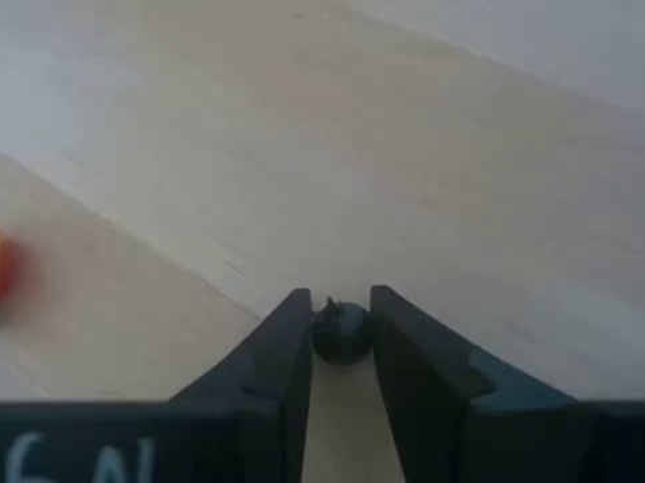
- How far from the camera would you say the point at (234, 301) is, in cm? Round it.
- Approx. 11 centimetres
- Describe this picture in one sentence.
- A black gripper has its jaws around a small, dark, round object with a little pointed tip above a pale wooden surface, with a blurry orange-red object at the left edge.
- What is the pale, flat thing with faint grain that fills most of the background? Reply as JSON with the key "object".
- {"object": "wooden surface"}
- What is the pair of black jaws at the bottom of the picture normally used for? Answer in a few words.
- Gripping and holding objects
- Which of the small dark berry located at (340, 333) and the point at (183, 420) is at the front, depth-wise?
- The point at (183, 420)
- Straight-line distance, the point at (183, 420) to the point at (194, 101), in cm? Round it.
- Approx. 10 centimetres
